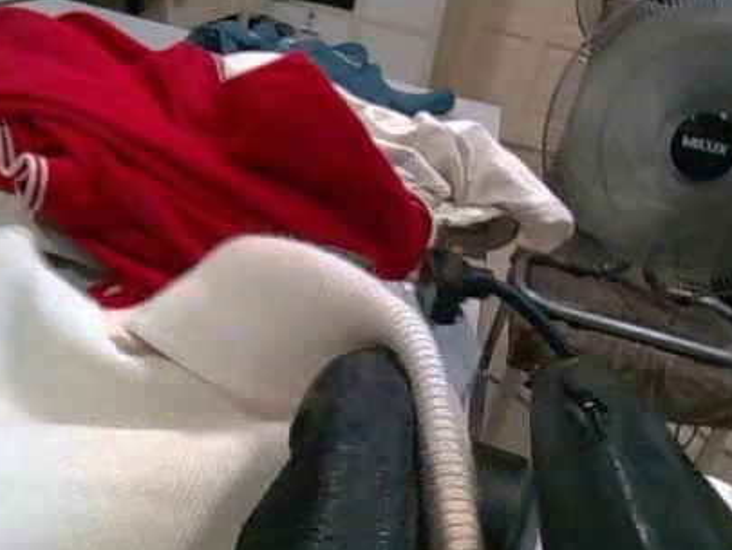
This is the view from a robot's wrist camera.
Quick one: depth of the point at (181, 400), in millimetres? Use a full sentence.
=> The camera sees the point at (181, 400) at a depth of 116 mm.
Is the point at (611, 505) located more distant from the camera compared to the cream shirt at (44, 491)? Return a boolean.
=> False
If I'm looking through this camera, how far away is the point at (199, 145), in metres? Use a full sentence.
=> The estimated depth of the point at (199, 145) from the camera is 0.449 m.
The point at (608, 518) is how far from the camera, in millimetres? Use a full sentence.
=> The point at (608, 518) sits 61 mm from the camera.
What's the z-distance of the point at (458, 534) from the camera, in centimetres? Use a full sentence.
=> The point at (458, 534) lies at roughly 7.2 cm from the camera.
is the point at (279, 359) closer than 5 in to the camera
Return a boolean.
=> True
